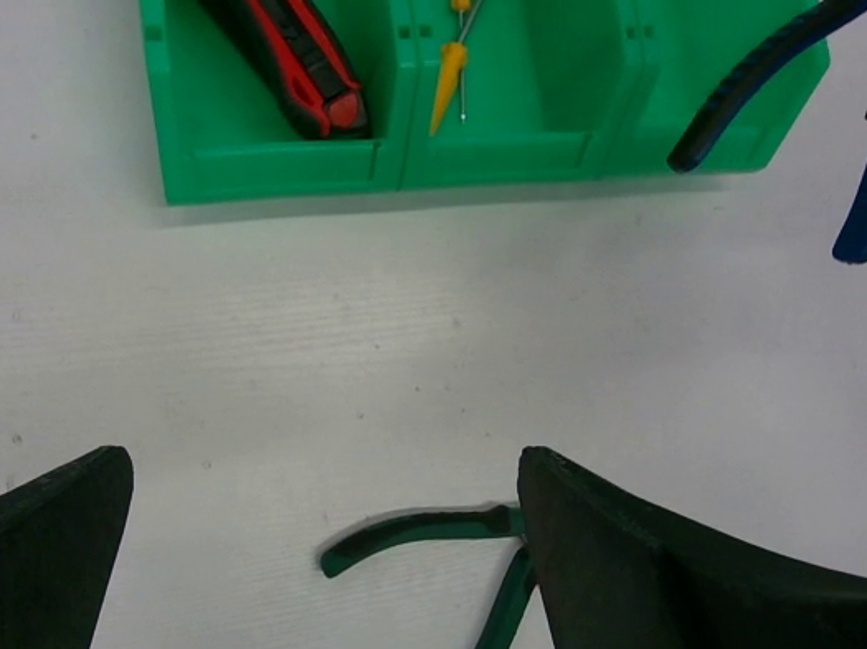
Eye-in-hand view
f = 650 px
Query: How deep is the screwdriver located at (454, 53) relative to the fingertips, in the gripper's pointing direction? Roughly is fine. Spell it out.
Result: Thirty centimetres
Query: With a tolerance of 3.9 centimetres, is the gripper pointed at the screwdriver located at (454, 53)?
Result: No
Query: In the left-right direction, how far is the red-and-black utility knife located at (271, 20) from the fingers? Roughly is fine. Spell it out.
Result: Left by three centimetres
Query: How much distance separates the camera from the red-and-black utility knife located at (271, 20)? Roughly is fine. Spell it out.
Result: Thirty centimetres
